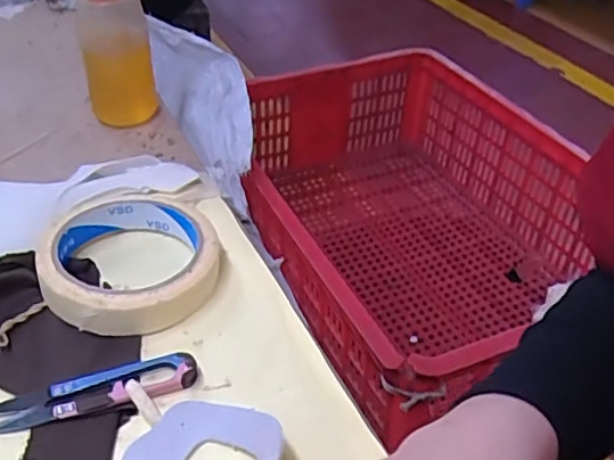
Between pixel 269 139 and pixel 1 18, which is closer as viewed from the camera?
pixel 1 18

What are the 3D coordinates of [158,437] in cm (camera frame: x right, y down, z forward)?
(-6.7, 9.4, 30.3)

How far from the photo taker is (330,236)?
1.037 meters

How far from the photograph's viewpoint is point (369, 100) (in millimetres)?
1150

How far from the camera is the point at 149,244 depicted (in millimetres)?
415

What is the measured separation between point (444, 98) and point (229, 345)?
86.9cm

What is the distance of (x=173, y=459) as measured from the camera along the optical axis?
0.297 metres

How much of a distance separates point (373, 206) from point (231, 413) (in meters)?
0.810

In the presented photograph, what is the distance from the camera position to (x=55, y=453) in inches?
11.62

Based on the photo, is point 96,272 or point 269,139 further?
point 269,139

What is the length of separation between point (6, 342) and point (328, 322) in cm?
48.3

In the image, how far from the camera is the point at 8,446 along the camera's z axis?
29.8 cm

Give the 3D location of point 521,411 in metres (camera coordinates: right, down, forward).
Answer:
(0.083, 0.070, 0.265)

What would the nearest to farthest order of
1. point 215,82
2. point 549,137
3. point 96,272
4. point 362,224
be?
point 96,272 → point 215,82 → point 549,137 → point 362,224

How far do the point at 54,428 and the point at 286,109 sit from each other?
84.3 centimetres

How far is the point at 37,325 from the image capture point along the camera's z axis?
35.8 centimetres

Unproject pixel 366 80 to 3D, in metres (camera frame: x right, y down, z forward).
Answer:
(0.098, -0.248, 1.121)

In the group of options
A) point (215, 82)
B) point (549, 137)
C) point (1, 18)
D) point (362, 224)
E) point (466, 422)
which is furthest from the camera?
point (362, 224)

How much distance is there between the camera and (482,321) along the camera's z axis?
0.906 m

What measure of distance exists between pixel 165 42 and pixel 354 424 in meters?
0.601

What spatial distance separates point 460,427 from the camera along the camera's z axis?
0.258 m

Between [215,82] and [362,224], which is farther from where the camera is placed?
[362,224]
